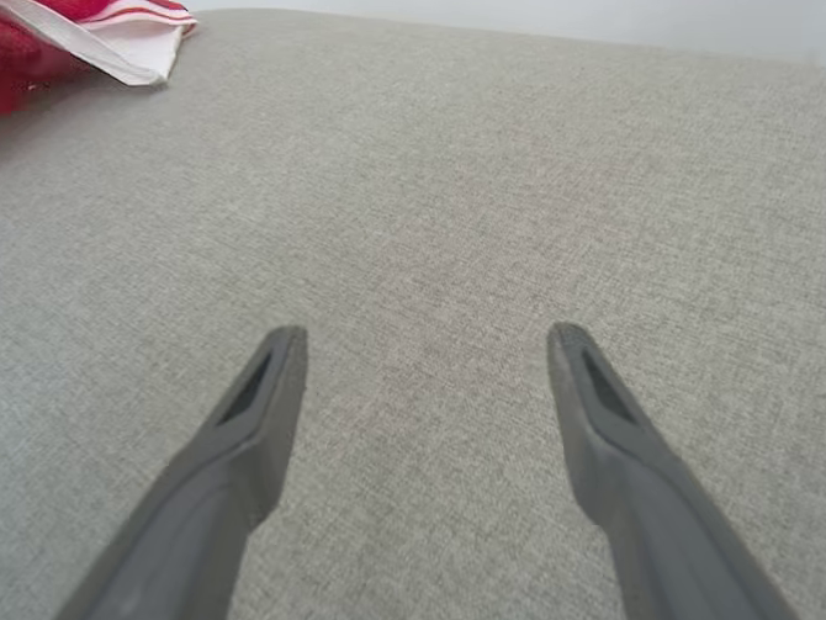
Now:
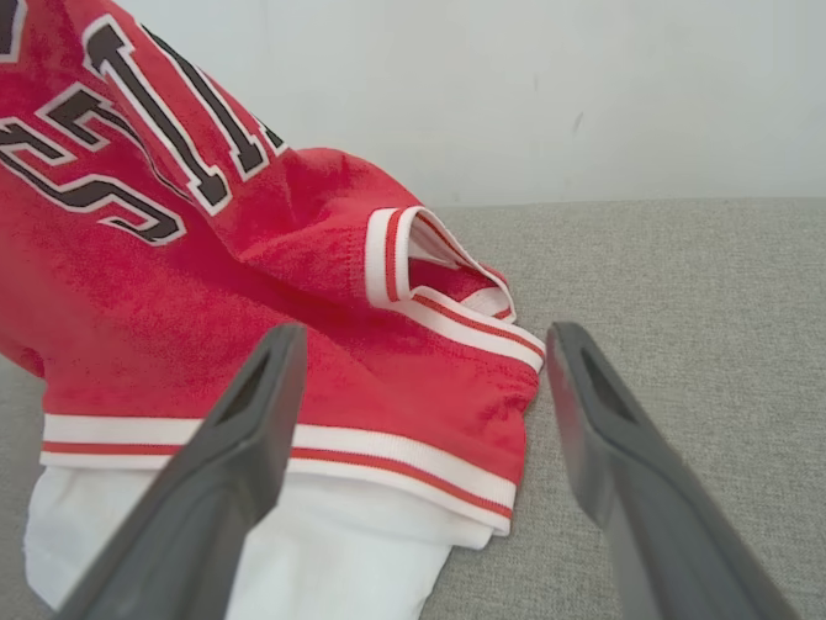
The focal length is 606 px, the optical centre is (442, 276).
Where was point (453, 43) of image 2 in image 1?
out of view
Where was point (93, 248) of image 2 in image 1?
moved
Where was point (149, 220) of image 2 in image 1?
moved
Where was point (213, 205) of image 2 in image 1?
moved
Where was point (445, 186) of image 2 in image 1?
[798, 43]
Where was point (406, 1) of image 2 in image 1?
out of view
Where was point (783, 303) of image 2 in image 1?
out of view
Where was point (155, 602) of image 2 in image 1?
on the gripper
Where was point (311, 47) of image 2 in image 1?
out of view
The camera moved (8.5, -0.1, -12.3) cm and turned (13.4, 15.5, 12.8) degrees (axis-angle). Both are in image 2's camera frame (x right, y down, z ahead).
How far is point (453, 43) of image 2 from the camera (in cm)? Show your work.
In image 1: out of view, so can't triangulate
Depth ≈ 50.5 cm
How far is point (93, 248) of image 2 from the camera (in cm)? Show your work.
In image 1: it moved, so can't triangulate
Depth ≈ 19.8 cm
